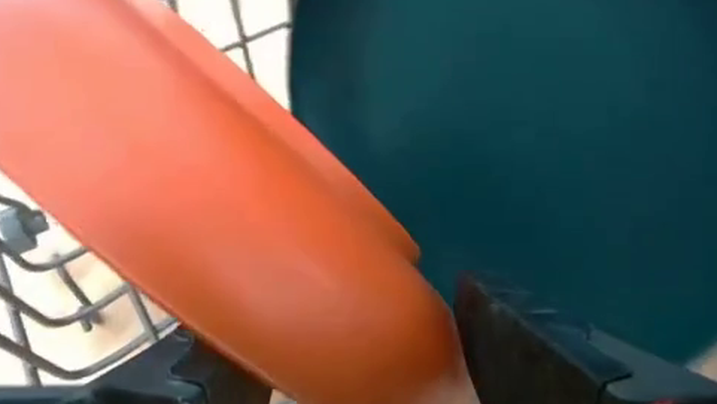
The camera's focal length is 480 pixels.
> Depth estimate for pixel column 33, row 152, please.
about 0.058 meters
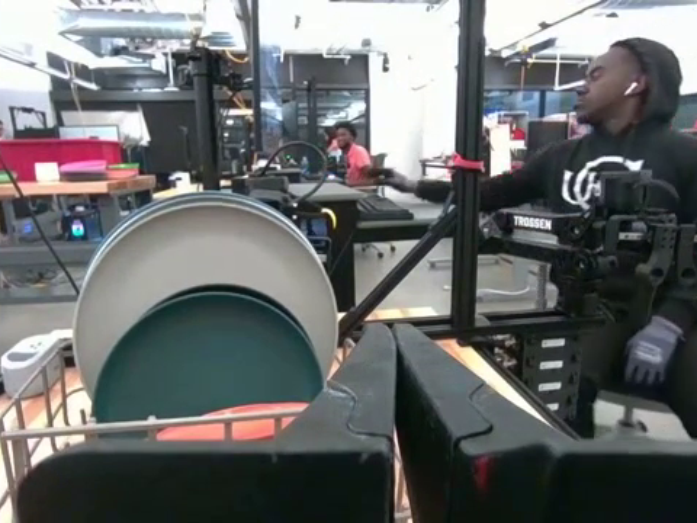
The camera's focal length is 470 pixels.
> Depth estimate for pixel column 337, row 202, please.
about 1.273 meters
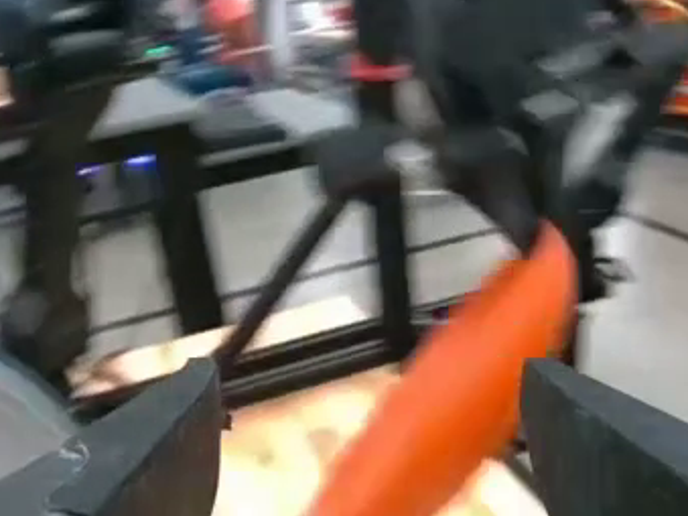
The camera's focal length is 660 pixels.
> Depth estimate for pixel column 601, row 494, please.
about 0.085 meters
